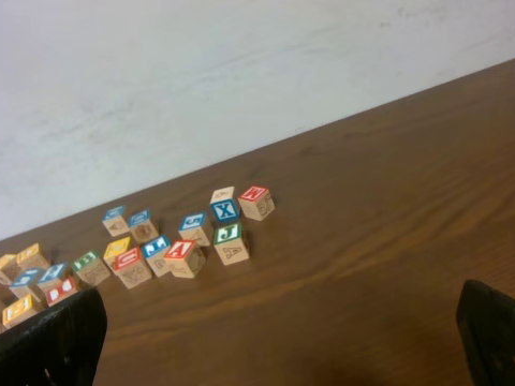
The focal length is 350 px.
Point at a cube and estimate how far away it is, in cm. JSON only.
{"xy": [90, 269], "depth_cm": 41.1}
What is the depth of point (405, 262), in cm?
31.3
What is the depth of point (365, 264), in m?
0.32
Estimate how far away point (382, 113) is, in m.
0.60
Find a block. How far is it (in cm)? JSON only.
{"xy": [186, 261], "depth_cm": 37.0}
